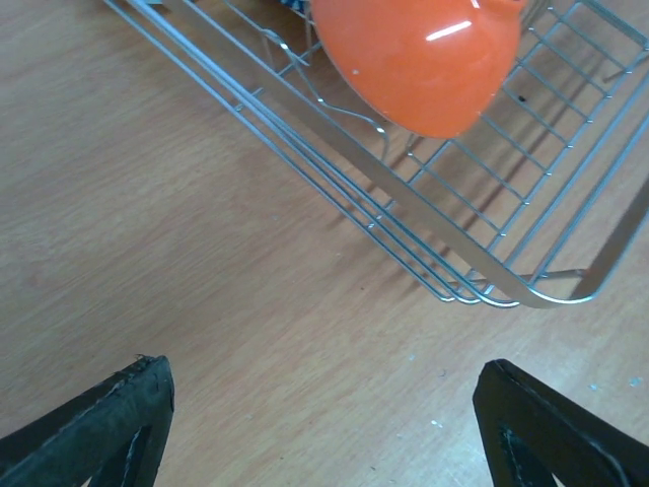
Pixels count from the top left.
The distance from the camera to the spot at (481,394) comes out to 9 cm.
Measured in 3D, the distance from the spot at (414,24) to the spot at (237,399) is 21 cm.
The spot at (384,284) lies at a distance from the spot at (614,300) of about 16 cm.
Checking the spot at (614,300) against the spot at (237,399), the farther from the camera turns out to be the spot at (614,300).
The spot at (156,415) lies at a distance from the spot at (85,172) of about 21 cm.
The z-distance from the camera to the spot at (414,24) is 17 cm.
